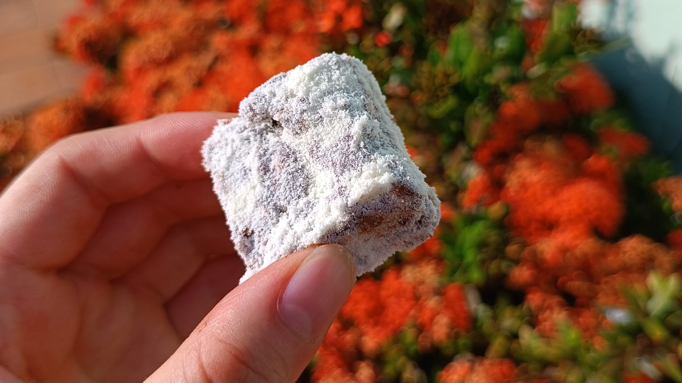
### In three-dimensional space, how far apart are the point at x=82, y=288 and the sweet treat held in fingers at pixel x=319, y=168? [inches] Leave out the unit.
2.3

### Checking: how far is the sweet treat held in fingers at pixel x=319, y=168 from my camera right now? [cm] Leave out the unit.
8.7

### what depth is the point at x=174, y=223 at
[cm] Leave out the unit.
12.9

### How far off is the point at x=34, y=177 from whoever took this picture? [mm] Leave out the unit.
108

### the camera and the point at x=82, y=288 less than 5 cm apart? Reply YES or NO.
NO

